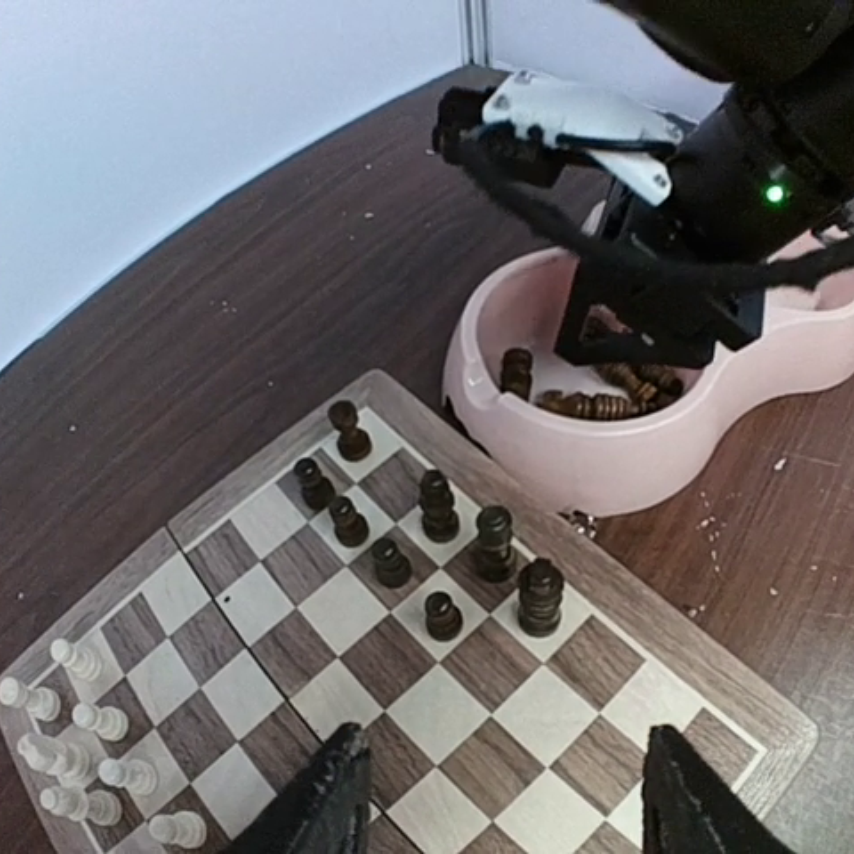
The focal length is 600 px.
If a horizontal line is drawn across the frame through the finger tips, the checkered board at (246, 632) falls above it.
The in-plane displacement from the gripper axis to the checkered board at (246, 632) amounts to 4.5in to the left and 3.4in down.
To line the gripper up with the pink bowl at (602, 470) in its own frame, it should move 1.7in to the right and 1.5in down.
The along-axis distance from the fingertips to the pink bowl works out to 7.2in.
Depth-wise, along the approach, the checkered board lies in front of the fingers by 4.7in.
